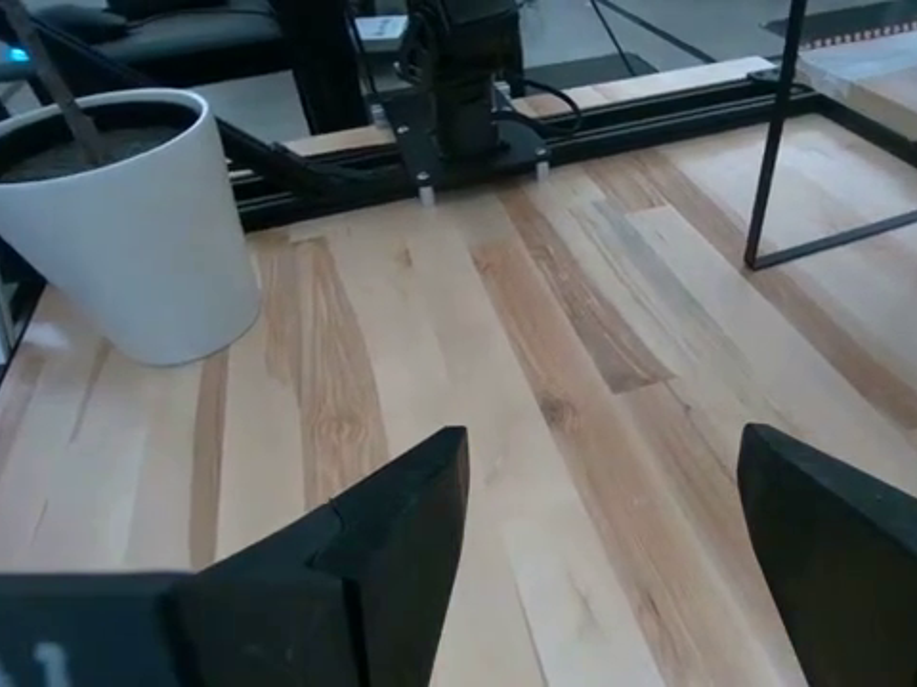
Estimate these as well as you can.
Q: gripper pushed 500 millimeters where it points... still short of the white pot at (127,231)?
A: No
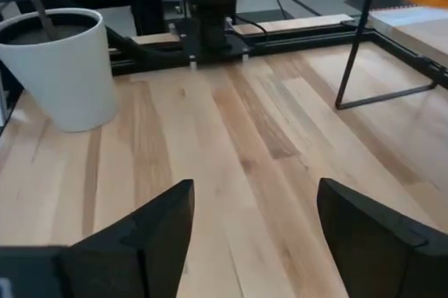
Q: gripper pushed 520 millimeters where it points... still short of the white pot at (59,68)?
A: No
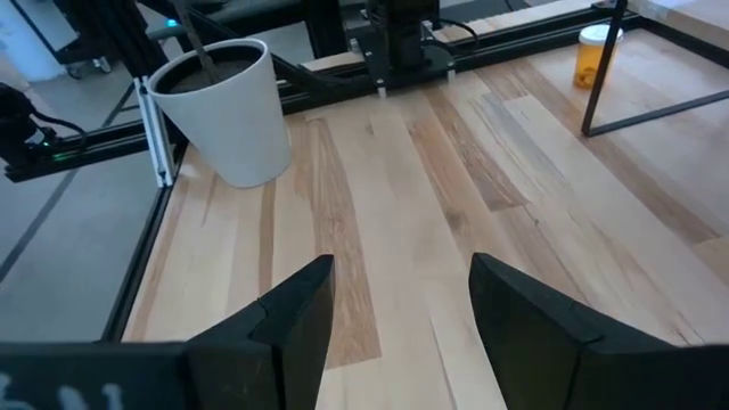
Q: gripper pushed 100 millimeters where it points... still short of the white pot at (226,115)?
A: Yes
